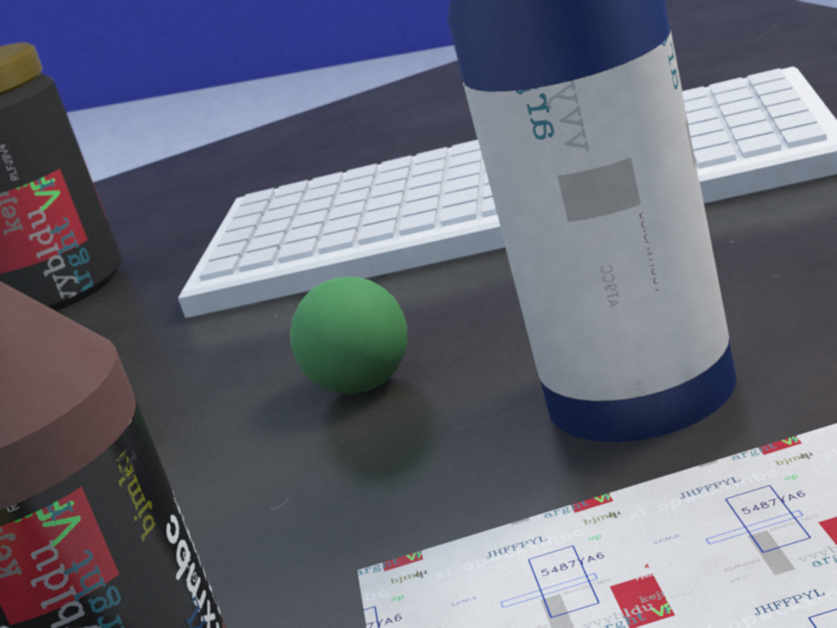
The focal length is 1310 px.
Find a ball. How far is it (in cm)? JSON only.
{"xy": [348, 335], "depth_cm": 45.9}
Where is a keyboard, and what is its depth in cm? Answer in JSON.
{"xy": [457, 204], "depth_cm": 59.7}
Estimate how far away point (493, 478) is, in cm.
40.5
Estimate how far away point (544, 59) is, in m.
0.36
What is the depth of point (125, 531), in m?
0.31
